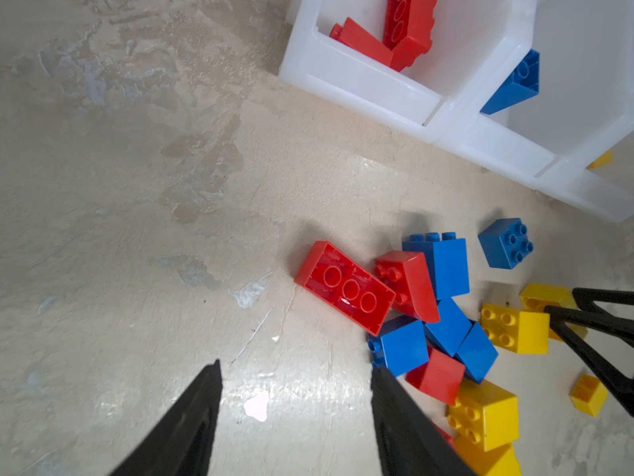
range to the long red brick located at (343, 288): 7.2 in
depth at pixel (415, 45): 7.5 in
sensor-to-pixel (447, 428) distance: 9.4 in
